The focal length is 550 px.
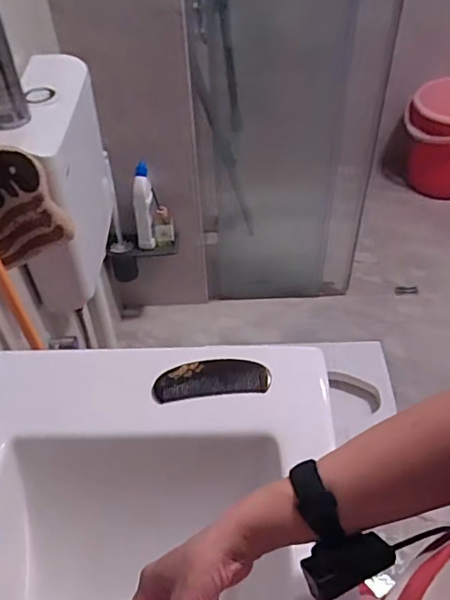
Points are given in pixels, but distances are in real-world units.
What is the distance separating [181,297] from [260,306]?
0.898ft

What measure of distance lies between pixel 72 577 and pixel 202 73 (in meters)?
1.34

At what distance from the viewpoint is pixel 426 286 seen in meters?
1.91

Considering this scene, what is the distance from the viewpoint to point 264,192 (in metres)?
2.29

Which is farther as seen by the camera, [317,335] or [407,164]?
[407,164]

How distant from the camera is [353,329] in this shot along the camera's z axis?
1.82 meters

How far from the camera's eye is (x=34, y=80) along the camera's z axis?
1122mm

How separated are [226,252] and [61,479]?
131.9 centimetres

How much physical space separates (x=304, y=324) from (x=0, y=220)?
1.18 meters

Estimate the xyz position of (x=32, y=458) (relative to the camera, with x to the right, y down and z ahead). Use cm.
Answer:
(-22.9, 18.8, 62.6)

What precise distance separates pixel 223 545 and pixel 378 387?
133.6 centimetres

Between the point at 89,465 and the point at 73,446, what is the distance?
0.03 metres

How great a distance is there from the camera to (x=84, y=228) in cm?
151.4

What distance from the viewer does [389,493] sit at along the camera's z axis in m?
0.40

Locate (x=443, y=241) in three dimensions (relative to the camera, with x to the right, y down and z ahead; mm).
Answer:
(770, -197, 2010)

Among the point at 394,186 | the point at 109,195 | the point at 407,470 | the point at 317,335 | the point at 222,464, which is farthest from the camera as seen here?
the point at 394,186

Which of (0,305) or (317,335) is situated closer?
(0,305)

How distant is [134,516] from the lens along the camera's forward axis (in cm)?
63.5

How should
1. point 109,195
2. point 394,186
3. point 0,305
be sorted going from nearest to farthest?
point 0,305
point 109,195
point 394,186

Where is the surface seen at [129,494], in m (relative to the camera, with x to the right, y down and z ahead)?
(-0.116, 0.236, 0.634)

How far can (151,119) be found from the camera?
146.0cm

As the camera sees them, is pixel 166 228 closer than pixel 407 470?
No

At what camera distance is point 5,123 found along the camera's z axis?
0.94 metres
